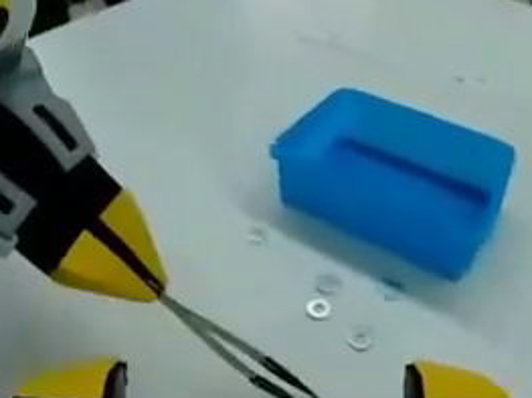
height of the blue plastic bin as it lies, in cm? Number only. 5.1
